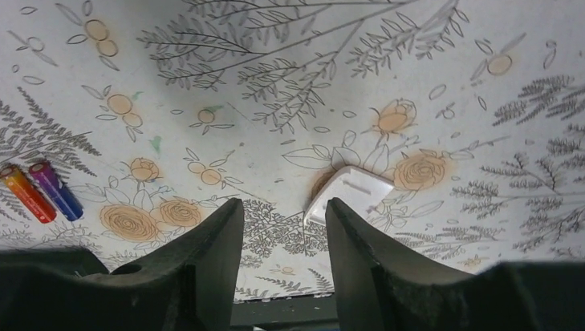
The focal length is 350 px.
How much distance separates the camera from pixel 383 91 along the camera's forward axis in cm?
15.6

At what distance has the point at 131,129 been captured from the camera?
7.05 inches

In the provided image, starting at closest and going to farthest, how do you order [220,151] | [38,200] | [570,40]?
[570,40], [220,151], [38,200]

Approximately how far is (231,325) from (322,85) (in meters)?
0.264

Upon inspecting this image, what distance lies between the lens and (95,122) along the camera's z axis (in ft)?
0.582

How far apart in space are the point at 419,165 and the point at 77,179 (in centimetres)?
19.9

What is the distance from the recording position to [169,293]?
0.194 ft

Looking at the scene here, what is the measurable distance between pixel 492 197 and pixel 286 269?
14.5 cm

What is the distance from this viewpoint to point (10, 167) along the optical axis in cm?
20.3

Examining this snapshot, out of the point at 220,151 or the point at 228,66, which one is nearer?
the point at 228,66

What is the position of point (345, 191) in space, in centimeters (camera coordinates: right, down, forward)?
(2.9, 1.5, 19.3)

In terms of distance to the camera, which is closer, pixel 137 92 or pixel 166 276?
pixel 166 276

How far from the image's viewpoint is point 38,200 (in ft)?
0.703

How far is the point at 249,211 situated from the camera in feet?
0.712

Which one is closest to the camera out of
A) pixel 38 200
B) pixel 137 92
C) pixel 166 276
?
pixel 166 276

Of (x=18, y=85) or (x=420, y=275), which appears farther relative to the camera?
(x=18, y=85)

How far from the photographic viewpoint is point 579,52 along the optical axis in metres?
0.139

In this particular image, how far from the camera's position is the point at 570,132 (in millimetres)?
164

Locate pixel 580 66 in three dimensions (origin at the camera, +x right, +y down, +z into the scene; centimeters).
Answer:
(11.8, -4.1, 14.2)

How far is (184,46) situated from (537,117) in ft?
0.531

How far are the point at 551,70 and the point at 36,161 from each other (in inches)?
10.50

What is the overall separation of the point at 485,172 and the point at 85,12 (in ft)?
0.666

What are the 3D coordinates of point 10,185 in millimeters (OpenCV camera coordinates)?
(-168, 12, 201)
